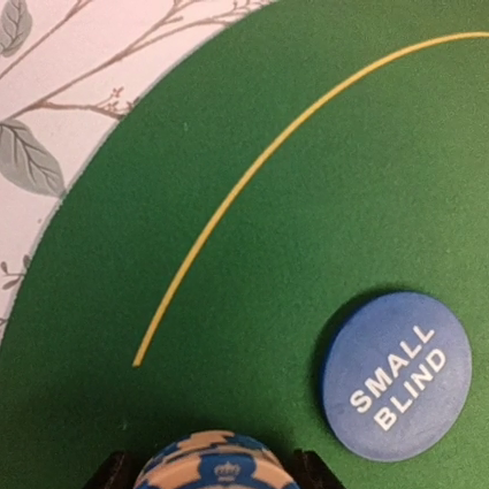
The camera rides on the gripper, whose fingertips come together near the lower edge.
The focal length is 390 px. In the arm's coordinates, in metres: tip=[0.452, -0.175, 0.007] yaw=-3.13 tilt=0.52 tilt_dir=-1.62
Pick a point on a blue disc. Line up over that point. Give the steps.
Blue disc: at (396, 380)
Spot straight below the gripper: (214, 469)
Error right in the picture ~ 0.049 m
Error up in the picture ~ 0.022 m
Picture right, in the arm's axes = (cos(yaw), sin(yaw)) = (cos(-3.13), sin(-3.13)) = (-1.000, -0.012)
Picture up, in the arm's axes = (-sin(yaw), cos(yaw)) = (0.012, -1.000)
Move = error right * picture right + error up * picture up = 0.049 * (-1.000, -0.012) + 0.022 * (0.012, -1.000) = (-0.049, -0.023) m
Target = tip + move = (0.452, -0.175) + (-0.049, -0.023) = (0.403, -0.198) m
Length of the move = sqrt((-0.049)**2 + (-0.023)**2) = 0.054 m
Lined up before the move (within 0.02 m)? 0.054 >= 0.02, so no
